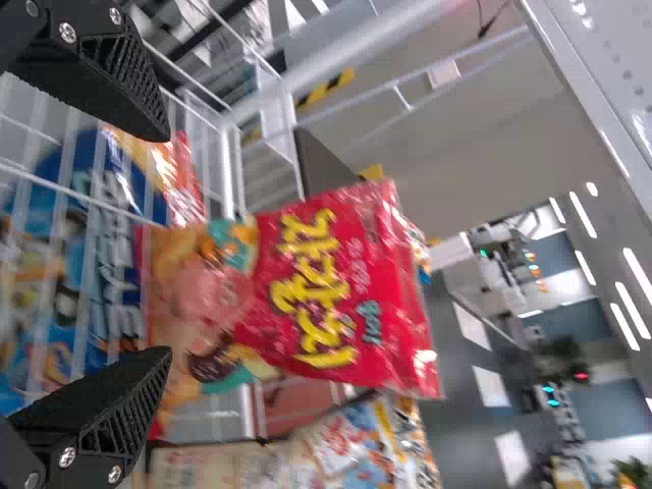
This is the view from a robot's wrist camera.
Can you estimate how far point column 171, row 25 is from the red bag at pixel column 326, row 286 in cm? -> 234.9 cm
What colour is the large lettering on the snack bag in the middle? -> Yellow
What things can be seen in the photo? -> Gripper fingers, snack bags, wire basket, ceiling lights, robot arms
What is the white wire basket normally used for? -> Holding or displaying goods
